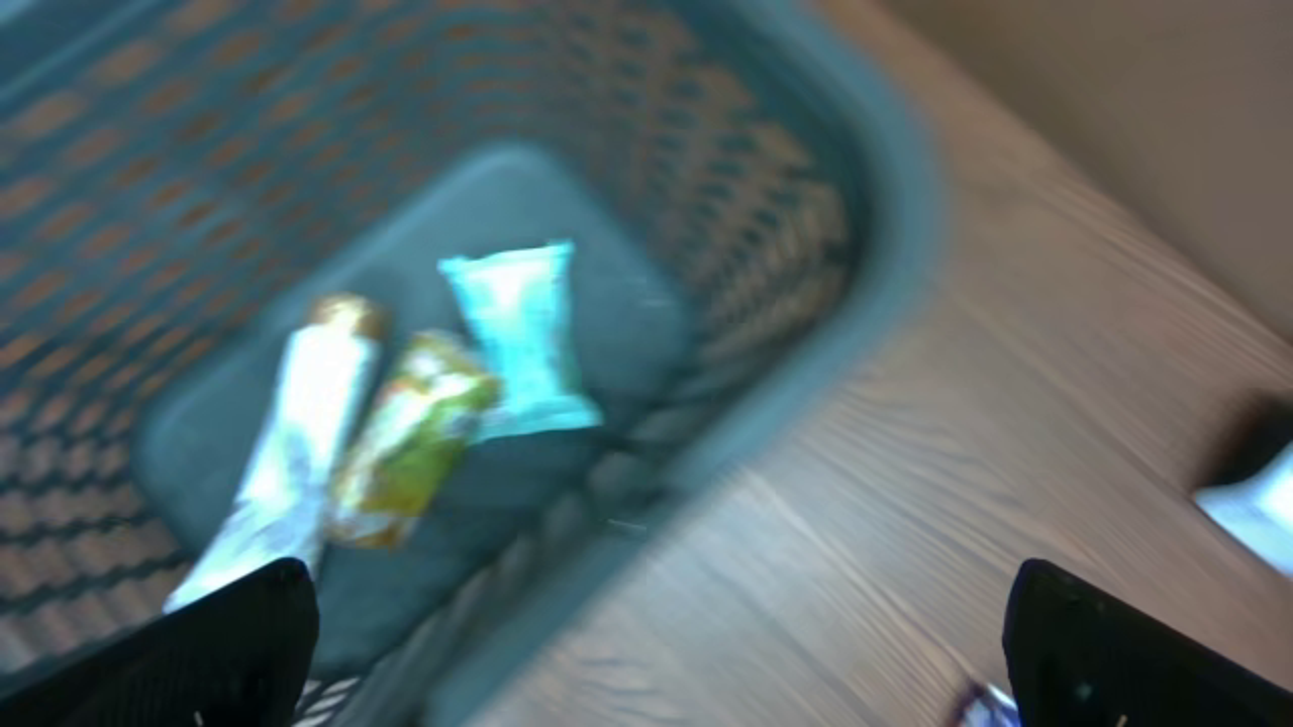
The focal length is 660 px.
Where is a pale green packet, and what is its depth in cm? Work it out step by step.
Pixel: (510, 283)
Edges: (506, 253), (535, 430)
Span in pixels = √((535 − 506)² + (430 − 253)²) = 179 px
Actual span ≈ 12.0 cm
Distance from the camera = focal length × actual span ÷ span in pixels = 660 × 12.0 ÷ 179 = 44.2 cm
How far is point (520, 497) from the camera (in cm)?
44.1
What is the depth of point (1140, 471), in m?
0.510
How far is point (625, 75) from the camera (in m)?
0.327
